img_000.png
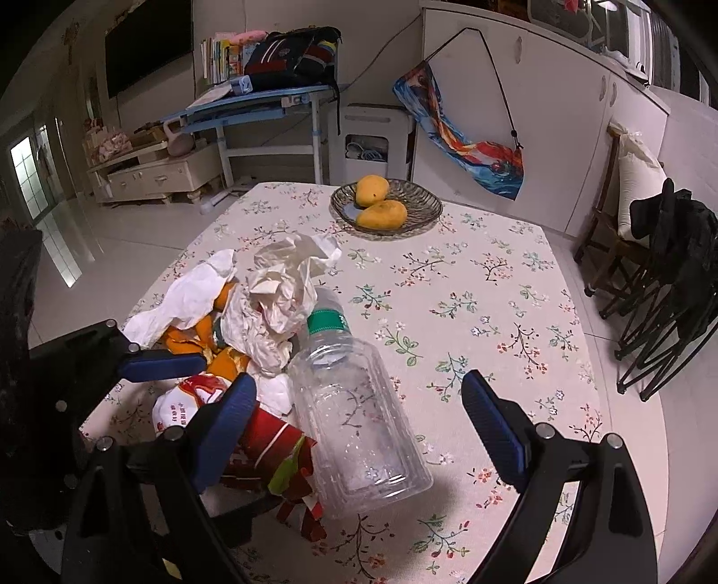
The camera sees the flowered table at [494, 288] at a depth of 274 mm.
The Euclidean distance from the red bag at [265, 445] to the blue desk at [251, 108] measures 1198 mm.
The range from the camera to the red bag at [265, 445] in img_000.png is 110 mm.
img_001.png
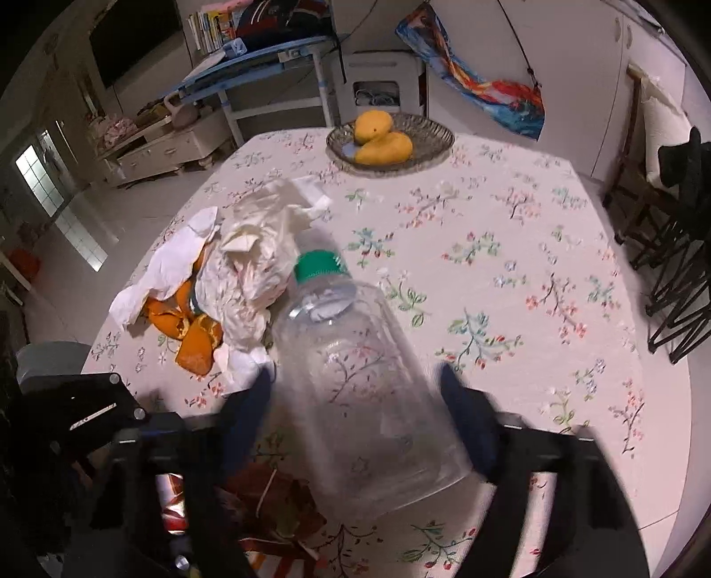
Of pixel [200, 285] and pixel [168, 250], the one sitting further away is pixel [168, 250].
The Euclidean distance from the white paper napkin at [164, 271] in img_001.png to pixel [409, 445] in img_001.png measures 222 mm.
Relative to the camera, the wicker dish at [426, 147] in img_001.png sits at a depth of 271 mm.
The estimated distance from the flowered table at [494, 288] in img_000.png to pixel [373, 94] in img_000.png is 1264 mm.
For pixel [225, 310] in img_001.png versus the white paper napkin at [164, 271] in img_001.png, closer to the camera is pixel [225, 310] in img_001.png.
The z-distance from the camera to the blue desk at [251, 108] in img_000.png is 856 mm.
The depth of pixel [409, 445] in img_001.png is 130 mm.
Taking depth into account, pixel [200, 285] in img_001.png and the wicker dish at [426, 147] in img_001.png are 270 mm apart.
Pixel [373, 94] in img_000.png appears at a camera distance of 1057 mm.
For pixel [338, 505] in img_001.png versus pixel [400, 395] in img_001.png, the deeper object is pixel [400, 395] in img_001.png.
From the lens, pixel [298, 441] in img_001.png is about 138 mm away.
